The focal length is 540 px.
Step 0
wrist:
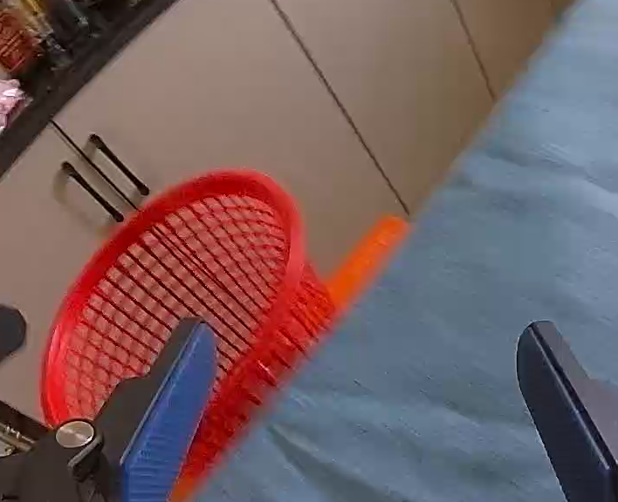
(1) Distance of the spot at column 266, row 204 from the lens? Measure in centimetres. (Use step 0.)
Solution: 34.0 cm
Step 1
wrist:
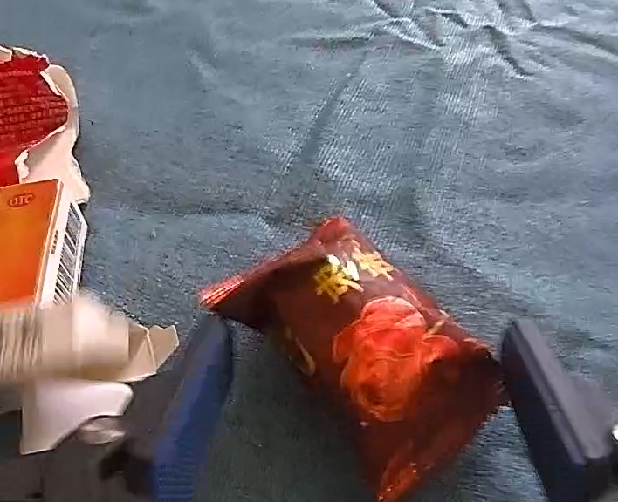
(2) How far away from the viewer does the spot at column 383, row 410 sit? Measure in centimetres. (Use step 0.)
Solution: 19.3 cm
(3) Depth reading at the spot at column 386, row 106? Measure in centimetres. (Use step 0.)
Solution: 102.7 cm
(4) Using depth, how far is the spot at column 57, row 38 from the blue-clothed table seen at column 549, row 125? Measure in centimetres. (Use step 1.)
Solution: 22.6 cm
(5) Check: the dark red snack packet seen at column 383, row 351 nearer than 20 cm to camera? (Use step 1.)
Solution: yes
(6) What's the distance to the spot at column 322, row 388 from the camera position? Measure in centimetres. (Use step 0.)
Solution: 21.4 cm
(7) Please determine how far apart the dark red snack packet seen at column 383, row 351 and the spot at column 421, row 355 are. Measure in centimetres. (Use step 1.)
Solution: 0.8 cm
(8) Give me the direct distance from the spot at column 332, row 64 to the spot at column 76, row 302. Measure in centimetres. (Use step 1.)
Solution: 14.3 cm
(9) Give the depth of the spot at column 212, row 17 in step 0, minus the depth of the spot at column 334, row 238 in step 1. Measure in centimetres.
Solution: 62.0 cm
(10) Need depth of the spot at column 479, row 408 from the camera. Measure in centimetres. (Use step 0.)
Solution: 17.5 cm
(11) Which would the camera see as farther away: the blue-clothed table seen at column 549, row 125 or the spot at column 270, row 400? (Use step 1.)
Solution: the blue-clothed table seen at column 549, row 125
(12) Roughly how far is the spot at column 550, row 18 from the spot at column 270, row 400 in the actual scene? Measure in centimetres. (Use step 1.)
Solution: 20.5 cm
